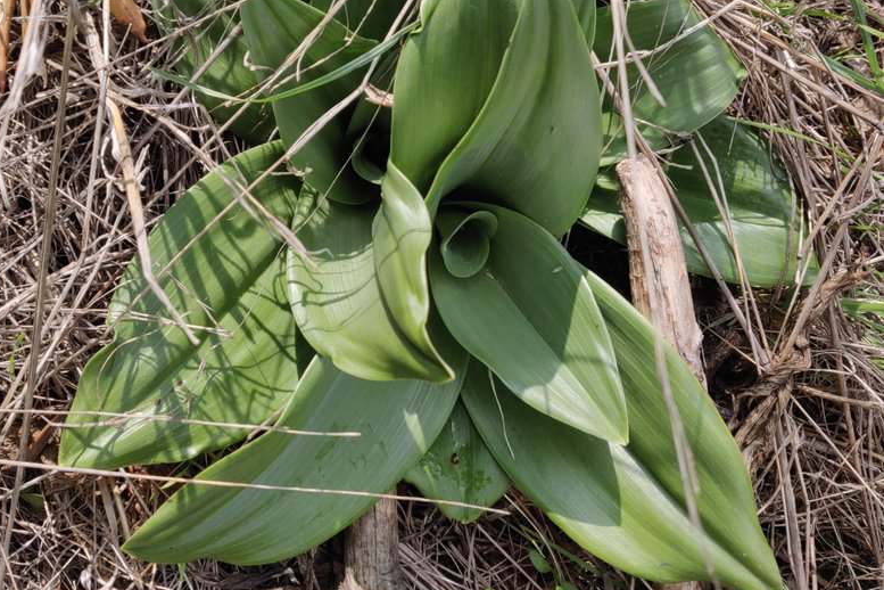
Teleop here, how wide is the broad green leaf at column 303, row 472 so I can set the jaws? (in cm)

about 5 centimetres

